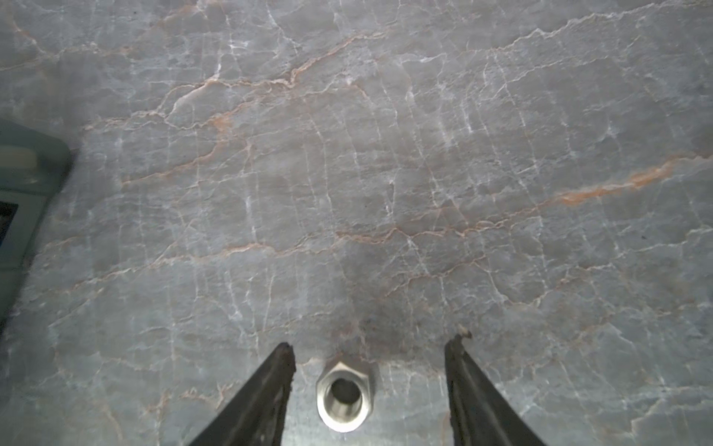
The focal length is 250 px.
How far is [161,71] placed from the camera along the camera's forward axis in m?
0.17

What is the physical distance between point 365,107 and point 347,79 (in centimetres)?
2.0

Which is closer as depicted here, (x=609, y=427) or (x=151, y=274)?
(x=609, y=427)

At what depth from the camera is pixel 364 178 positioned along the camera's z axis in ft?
0.45

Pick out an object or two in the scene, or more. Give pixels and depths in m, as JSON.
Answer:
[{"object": "silver hex nut", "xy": [344, 396], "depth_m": 0.120}]

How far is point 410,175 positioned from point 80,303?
0.659ft

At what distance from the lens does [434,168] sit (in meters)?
0.14

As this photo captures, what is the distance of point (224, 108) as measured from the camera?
156 mm

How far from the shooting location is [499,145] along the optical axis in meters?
0.13

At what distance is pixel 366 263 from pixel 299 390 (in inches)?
2.65

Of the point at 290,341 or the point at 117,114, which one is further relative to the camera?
the point at 117,114

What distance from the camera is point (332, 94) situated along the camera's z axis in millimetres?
149

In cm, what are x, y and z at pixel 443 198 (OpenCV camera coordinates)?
(4.3, -0.9, 13.2)

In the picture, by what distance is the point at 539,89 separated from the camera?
136 millimetres

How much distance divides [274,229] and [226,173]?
0.04 metres

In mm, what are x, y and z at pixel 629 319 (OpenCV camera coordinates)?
(122, 44, 114)

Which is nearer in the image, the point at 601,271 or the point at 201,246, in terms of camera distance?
the point at 601,271

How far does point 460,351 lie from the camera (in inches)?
3.37
